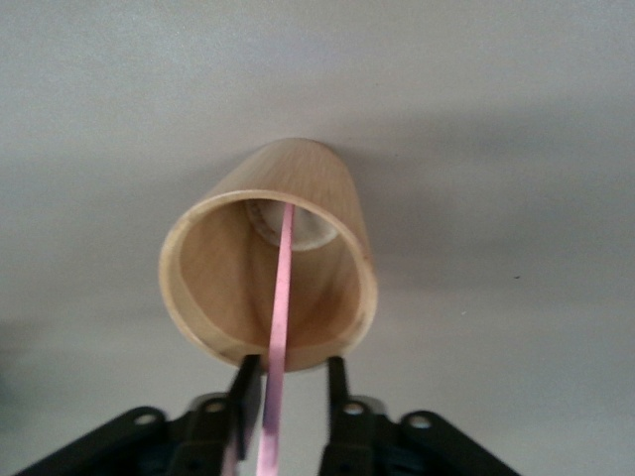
Estimate the true distance between the chopstick near column 281, row 298 and the spot at pixel column 274, row 145. I need it in centimetres.

10.4 cm.

Which is farther away in this picture, the chopstick near column 281, row 298 or the spot at pixel column 376, row 254?

The spot at pixel column 376, row 254.

I need the actual distance from the spot at pixel column 274, row 20 to the spot at pixel column 249, row 29, not the on-screen one. I need it in centimetres.

1.5 cm.

Which is the far one, the spot at pixel column 84, row 70 or the spot at pixel column 104, row 367?

The spot at pixel column 104, row 367.

Estimate depth: the spot at pixel column 202, row 307. I need it in centimetres.

15.7 cm.

Checking: how far is the spot at pixel column 274, row 20 from my camera right now, in centimetres?

21.8 cm.

Tell me how far into the scene the spot at pixel column 249, row 29 sits, measured from the camera. I need it in centimetres.

22.0 cm.

